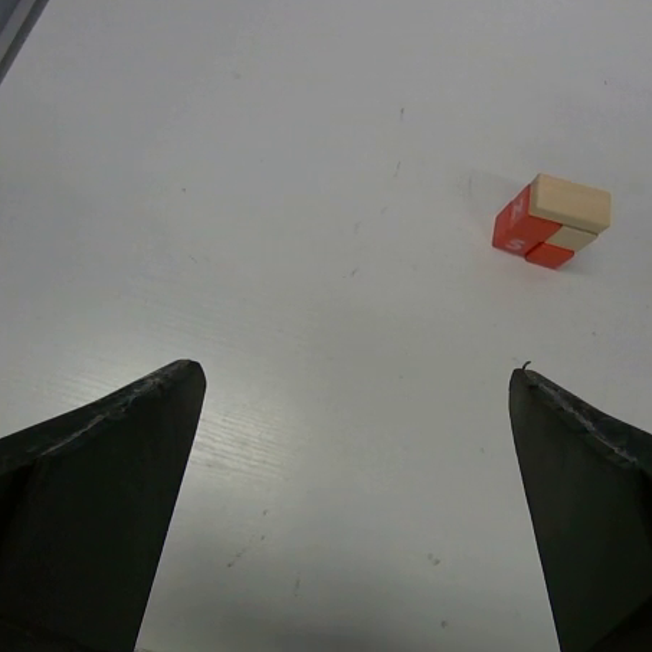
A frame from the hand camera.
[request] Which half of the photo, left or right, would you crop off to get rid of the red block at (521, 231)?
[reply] right
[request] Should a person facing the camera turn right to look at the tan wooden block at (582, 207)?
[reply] no
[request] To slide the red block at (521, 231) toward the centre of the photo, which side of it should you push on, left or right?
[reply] right
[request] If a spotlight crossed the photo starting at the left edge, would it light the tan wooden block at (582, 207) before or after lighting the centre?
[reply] after
